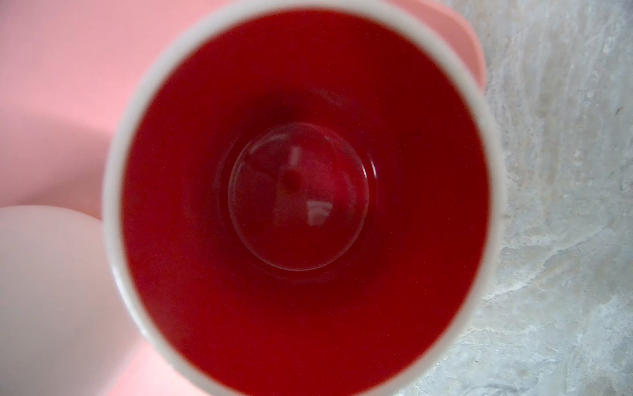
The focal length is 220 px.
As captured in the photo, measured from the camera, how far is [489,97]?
0.135 m

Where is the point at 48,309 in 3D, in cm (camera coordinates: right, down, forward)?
(-8.6, 3.0, 7.4)

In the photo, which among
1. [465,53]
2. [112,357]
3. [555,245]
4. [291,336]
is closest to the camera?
[291,336]

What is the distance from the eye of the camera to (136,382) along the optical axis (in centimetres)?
13.6

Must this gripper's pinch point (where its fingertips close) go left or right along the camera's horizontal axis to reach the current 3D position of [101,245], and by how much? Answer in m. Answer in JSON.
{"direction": "left", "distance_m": 0.095}

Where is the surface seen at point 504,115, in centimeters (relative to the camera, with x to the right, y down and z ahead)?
(12.4, -5.7, 13.8)

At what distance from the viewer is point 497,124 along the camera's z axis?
138mm

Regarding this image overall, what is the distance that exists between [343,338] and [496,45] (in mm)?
173

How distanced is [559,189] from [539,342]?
4.39 inches

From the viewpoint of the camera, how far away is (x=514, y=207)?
5.88 inches

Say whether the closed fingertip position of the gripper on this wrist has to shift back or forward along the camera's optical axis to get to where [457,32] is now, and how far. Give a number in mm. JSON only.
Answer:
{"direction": "forward", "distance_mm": 21}

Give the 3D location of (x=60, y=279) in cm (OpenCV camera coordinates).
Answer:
(-9.0, 2.2, 8.2)

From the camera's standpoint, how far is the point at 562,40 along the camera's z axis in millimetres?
133

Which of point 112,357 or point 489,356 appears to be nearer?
point 112,357

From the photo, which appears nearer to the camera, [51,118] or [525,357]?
[51,118]

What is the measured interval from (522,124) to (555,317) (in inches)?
5.56

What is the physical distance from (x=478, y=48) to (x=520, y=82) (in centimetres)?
4.6

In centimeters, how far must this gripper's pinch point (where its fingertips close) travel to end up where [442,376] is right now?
14.3

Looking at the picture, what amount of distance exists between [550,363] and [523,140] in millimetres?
169

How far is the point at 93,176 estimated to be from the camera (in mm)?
115

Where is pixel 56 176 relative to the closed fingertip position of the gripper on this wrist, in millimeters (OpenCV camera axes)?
(-126, -69, 19)

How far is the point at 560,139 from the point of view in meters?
0.144

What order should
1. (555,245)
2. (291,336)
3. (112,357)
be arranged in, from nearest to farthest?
(291,336) < (112,357) < (555,245)

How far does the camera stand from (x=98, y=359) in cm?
8.8

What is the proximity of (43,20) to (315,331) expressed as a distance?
174 millimetres

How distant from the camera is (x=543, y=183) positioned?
0.149 meters

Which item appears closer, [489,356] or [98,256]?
[98,256]
